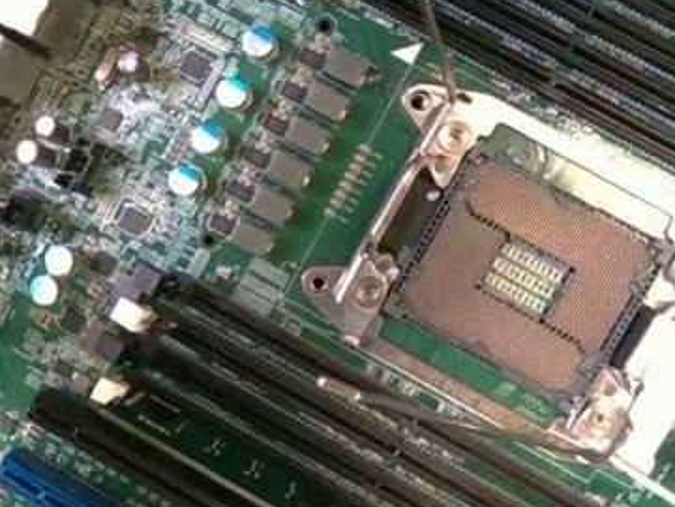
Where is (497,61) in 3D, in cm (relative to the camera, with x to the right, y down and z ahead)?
(4.1, -5.0, 19.7)

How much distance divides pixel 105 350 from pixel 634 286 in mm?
140

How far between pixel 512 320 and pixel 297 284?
0.06 metres

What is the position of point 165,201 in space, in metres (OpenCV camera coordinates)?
(-0.048, -0.014, 0.203)

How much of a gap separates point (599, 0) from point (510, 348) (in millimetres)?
94

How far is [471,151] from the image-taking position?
0.650 feet

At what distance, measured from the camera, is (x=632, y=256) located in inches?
7.96

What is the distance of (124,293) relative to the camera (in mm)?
198

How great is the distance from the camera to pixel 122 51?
199 millimetres

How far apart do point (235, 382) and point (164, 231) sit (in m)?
0.05

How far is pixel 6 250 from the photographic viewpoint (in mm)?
204

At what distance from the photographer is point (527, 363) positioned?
20.3cm

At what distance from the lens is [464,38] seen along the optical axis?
0.647ft

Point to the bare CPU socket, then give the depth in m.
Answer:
[533,265], 0.203 m

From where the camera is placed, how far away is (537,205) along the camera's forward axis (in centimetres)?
20.2
